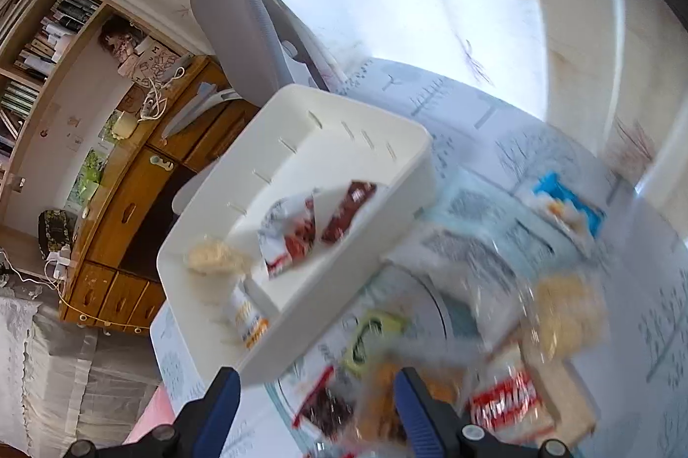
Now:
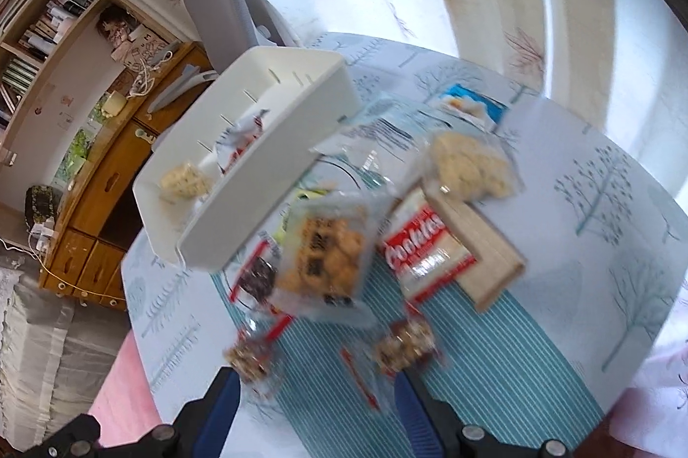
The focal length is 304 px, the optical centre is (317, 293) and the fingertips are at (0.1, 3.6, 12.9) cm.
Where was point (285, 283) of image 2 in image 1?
[360, 428]
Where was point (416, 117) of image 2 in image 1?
[517, 237]
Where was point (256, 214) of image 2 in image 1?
[317, 329]
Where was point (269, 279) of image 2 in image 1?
[337, 413]
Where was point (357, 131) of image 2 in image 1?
[444, 244]
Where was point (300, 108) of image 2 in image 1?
[376, 218]
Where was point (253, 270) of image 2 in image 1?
[318, 400]
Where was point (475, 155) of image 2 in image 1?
[580, 309]
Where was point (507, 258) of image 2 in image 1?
[584, 419]
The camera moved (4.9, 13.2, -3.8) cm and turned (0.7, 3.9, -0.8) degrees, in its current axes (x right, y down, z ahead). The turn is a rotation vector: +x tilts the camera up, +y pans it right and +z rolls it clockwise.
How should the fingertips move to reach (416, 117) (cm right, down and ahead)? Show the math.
Match in image 1: (517, 237)
Lens distortion: too large to triangulate
Depth ~ 24.7 cm
Right of the camera ~ 9.6 cm
Down from the camera ~ -17.0 cm
From the fingertips = (right, down, depth) - fingertips = (9.6, -17.0, 24.7) - (0.1, 3.6, 12.9) = (9.5, -20.6, 11.8) cm
Between the fingers? no
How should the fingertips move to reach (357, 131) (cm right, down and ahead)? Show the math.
Match in image 1: (444, 244)
Lens distortion: too large to triangulate
Depth ~ 28.0 cm
Right of the camera ~ 4.2 cm
Down from the camera ~ -16.8 cm
From the fingertips = (right, down, depth) - fingertips = (4.2, -16.8, 28.0) - (0.1, 3.6, 12.9) = (4.1, -20.4, 15.1) cm
Between the fingers? no
